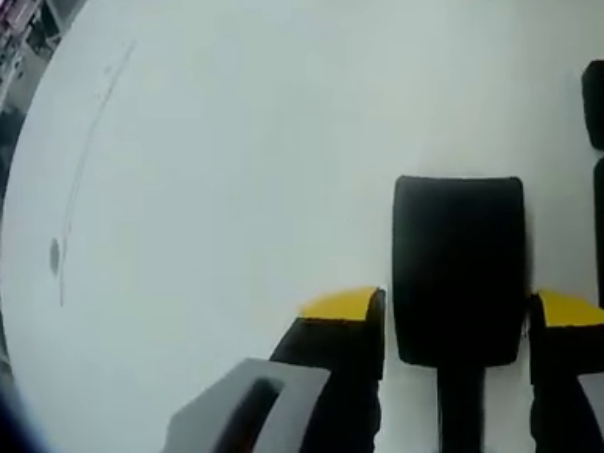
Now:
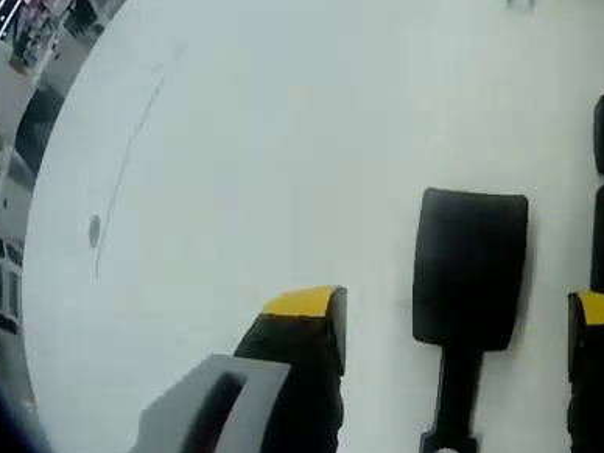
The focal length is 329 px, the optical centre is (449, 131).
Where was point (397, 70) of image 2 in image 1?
[358, 50]
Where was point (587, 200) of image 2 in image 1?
[583, 176]
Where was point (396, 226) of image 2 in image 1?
[368, 224]
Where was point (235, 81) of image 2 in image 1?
[186, 78]
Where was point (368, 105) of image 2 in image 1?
[327, 89]
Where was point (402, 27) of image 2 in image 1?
[362, 5]
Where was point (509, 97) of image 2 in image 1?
[485, 71]
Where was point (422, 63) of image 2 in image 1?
[386, 40]
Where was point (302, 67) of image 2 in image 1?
[255, 56]
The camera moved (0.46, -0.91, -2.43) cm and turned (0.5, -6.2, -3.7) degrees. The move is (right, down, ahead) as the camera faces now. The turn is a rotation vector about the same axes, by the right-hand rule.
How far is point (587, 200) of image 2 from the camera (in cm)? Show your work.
Match in image 1: (583, 176)
Lens distortion: too large to triangulate
Depth ≈ 17.2 cm
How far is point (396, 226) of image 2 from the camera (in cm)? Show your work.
Match in image 1: (368, 224)
Lens distortion: small
Corrected for the turn = (368, 224) rotated by (-0.5, 6.2, 3.7) degrees = (399, 221)
Parallax in y = 221 - 226 = -5 px, too small to triangulate
Depth ≈ 17.6 cm
